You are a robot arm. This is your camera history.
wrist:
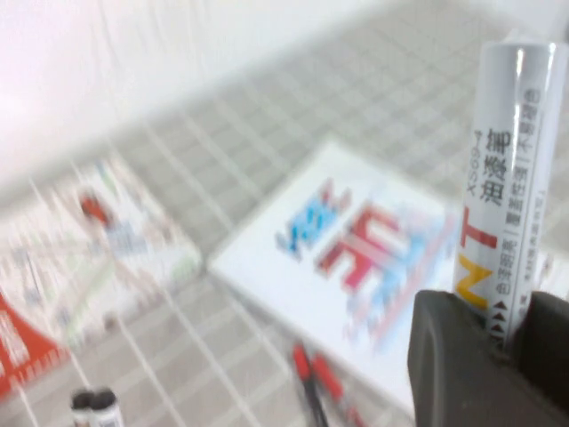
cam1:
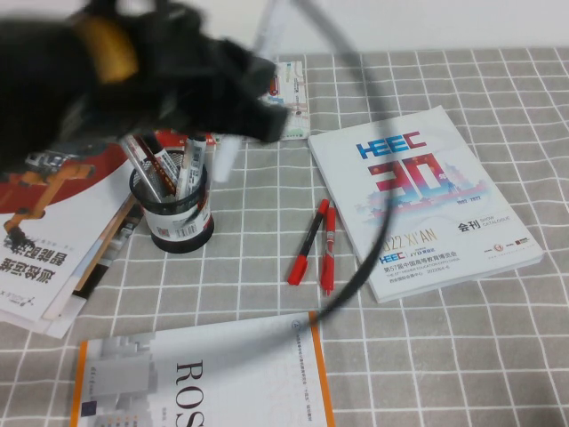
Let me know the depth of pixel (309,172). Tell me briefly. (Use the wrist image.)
Pixel (309,172) appears at a camera distance of 24.0 inches.
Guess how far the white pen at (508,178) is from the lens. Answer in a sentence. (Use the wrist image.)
Judging by eye, the white pen at (508,178) is 4.0 inches from the camera.
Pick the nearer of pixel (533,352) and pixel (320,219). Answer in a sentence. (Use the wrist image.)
In the depth comparison of pixel (533,352) and pixel (320,219), the closer one is pixel (533,352).
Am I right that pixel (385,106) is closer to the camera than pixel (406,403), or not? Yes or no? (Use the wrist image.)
no
